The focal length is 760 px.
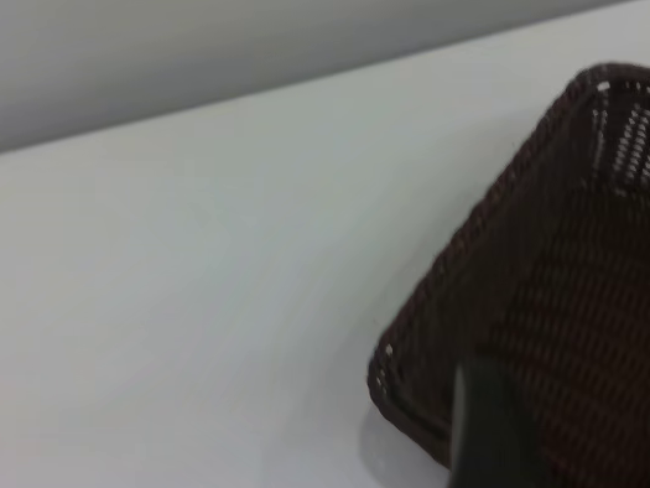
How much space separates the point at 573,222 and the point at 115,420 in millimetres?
357

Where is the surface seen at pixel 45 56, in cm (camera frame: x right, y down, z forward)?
(-23.8, -16.0, 65.9)

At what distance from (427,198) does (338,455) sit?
0.219 metres

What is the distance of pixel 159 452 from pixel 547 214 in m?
0.319

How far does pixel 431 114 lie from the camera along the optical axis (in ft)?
2.148

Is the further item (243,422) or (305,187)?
(305,187)

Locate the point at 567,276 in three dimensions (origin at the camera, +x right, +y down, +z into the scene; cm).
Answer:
(17.3, 2.3, 54.0)

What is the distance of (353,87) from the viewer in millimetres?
682

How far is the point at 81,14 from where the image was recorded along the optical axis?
2.084ft

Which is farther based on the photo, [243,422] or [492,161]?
[492,161]

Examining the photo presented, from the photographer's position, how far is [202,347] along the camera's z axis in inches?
21.20

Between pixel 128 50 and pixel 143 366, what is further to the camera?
pixel 128 50

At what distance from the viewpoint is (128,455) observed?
497 mm

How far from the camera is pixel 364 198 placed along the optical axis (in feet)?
1.988

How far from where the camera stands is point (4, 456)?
50.4cm

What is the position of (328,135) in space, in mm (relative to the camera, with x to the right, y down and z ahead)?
(3, -93, 649)

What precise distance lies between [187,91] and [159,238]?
194mm

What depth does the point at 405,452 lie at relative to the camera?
48.3 centimetres

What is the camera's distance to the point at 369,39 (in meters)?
0.743

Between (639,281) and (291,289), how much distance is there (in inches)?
9.76

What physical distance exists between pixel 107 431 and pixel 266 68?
1.254ft
